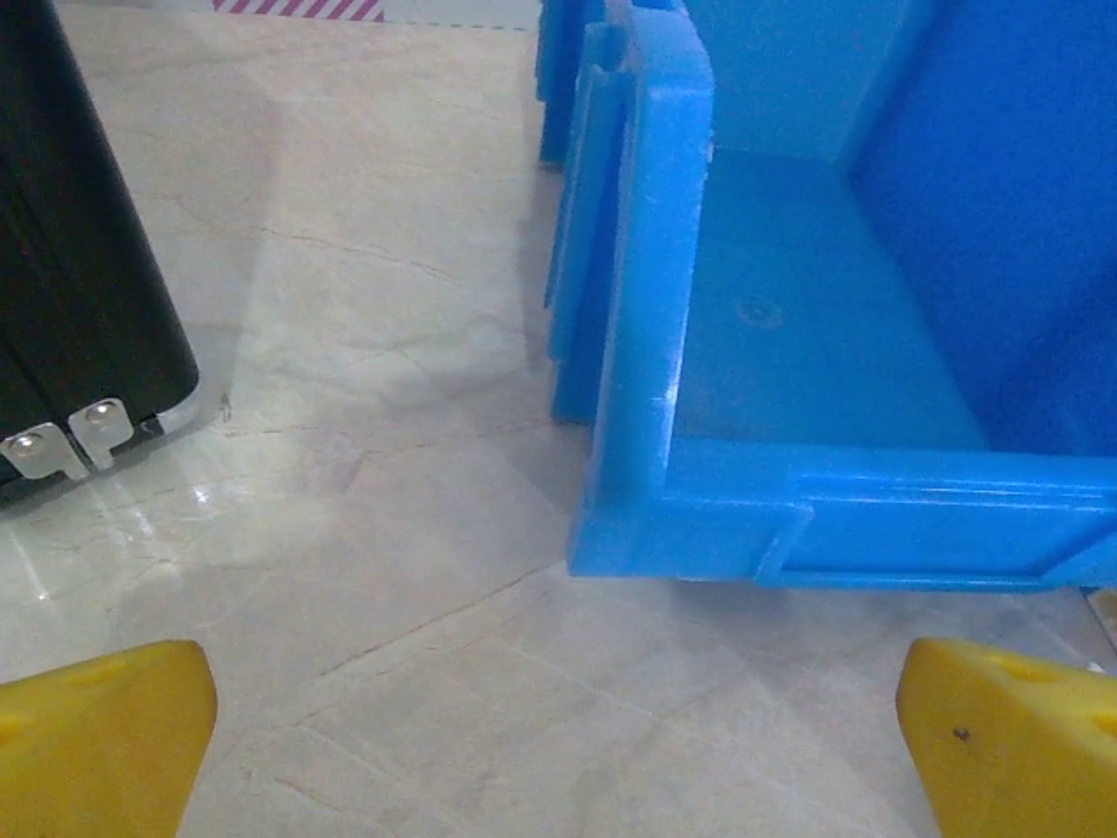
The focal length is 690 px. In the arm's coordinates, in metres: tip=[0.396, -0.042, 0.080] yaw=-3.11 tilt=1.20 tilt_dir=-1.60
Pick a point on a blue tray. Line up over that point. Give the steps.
Blue tray: at (831, 288)
Where the gripper would land: (511, 796)
Offset right in the image ≈ 0.112 m
Offset up in the image ≈ 0.169 m
Image right, in the arm's axes = (cos(yaw), sin(yaw)) = (cos(-3.11), sin(-3.11)) = (-1.000, -0.032)
Image up, in the arm's axes = (-sin(yaw), cos(yaw)) = (0.032, -1.000)
Move = offset right * image right + offset up * image up = 0.112 * (-1.000, -0.032) + 0.169 * (0.032, -1.000) = (-0.107, -0.173) m
Goal = tip + move = (0.396, -0.042) + (-0.107, -0.173) = (0.289, -0.215) m
Length of the move = sqrt((-0.107)^2 + (-0.173)^2) = 0.203 m
Lined up to begin with (within 0.02 m)? 0.203 >= 0.02, so no
